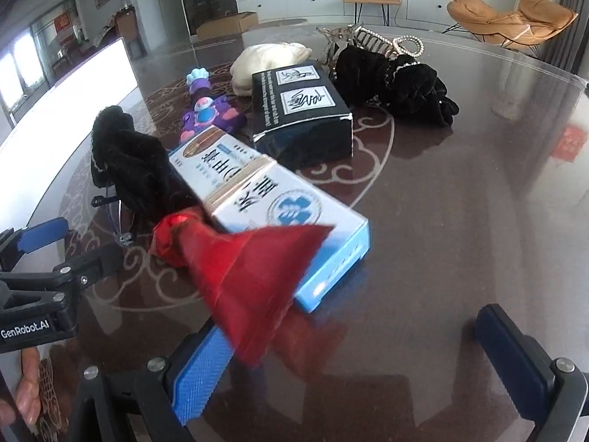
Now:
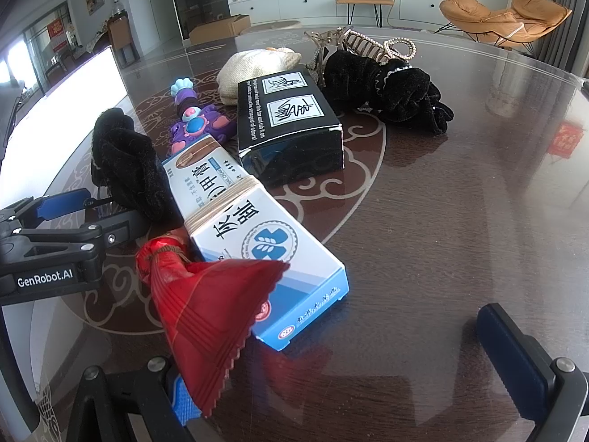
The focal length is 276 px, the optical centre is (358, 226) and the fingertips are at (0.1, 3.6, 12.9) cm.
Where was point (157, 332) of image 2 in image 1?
[172, 307]
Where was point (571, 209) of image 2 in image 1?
[574, 212]
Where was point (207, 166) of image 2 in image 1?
[217, 152]
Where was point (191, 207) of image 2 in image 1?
[208, 189]
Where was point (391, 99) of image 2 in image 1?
[399, 93]
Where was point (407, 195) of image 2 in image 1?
[414, 182]
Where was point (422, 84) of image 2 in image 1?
[430, 79]
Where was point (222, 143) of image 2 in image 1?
[231, 133]
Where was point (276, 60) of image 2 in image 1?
[288, 54]
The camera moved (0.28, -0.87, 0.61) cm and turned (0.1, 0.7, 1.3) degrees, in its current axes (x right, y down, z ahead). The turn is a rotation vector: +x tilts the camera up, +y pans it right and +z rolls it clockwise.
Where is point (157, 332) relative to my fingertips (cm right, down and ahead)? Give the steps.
Same point in image 1: (172, 307)
Lens distortion: too large to triangulate
Estimated depth ≈ 10.3 cm
Right of the camera ≈ -10.1 cm
Down from the camera ≈ 5.3 cm
Offset = (right, down, depth) - fingertips = (-10.1, 5.3, 10.3) - (0.1, 3.6, 12.9) = (-10.2, 1.7, -2.6) cm
Is that point where the fingertips would close? no
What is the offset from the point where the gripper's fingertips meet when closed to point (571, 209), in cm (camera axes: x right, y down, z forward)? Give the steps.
Same point in image 1: (574, 212)
Lens distortion: too large to triangulate
Estimated depth ≈ 14.9 cm
Right of the camera ≈ 14.9 cm
Down from the camera ≈ -1.2 cm
Offset = (right, down, depth) - fingertips = (14.9, -1.2, 14.9) - (0.1, 3.6, 12.9) = (14.8, -4.8, 2.0) cm
Is that point where the fingertips would close? no
